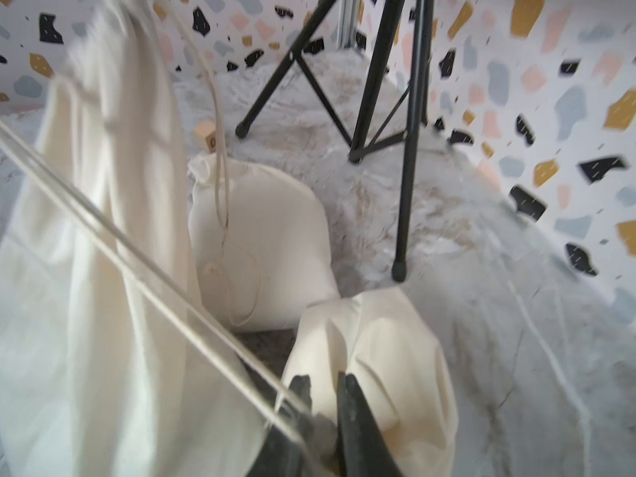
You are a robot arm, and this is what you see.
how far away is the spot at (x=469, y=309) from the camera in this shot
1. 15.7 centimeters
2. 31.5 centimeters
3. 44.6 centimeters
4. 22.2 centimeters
2.
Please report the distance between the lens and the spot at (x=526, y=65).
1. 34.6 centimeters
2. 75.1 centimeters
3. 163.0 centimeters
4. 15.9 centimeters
1.
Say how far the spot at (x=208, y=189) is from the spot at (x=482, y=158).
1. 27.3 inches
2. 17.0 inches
2.
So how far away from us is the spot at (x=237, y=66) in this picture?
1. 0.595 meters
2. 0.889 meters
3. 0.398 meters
1.
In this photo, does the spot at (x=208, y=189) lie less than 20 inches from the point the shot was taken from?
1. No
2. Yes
2.
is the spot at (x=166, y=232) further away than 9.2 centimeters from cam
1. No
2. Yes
2.
